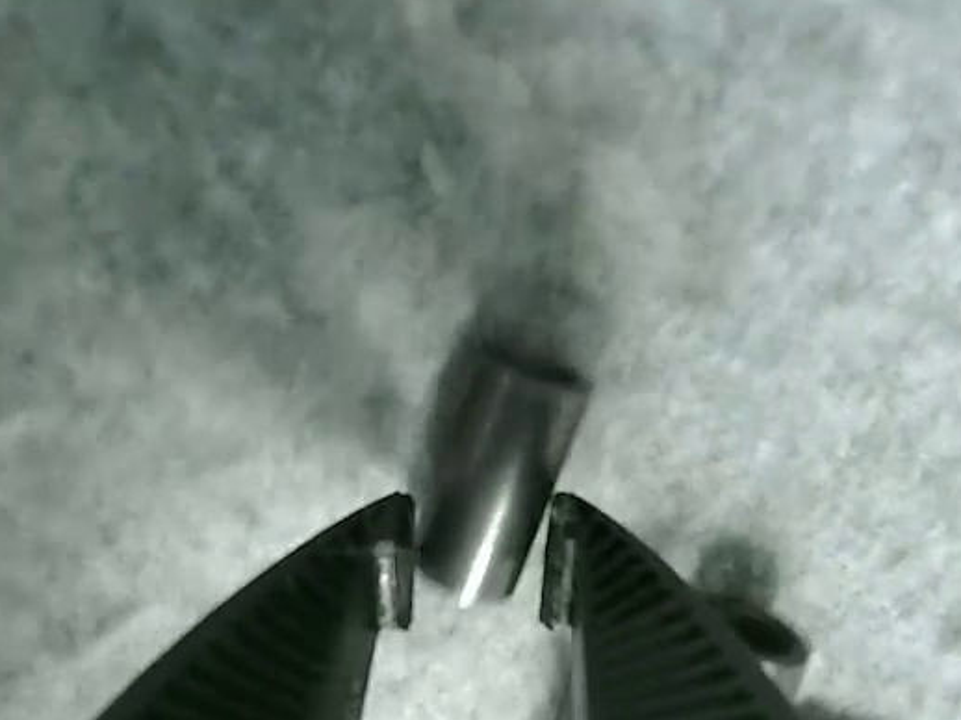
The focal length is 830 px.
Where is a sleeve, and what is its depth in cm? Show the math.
Location: (499, 448)
Endpoints: (437, 581), (531, 351)
Size in the image = sqrt((531 - 437)^2 + (581 - 351)^2) = 248 px
True size: about 3.8 cm
Depth = focal length * true size / size in the image = 830 * 3.8 / 248 = 12.7 cm
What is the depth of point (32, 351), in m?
0.126
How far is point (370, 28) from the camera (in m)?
0.117
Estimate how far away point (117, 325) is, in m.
0.126
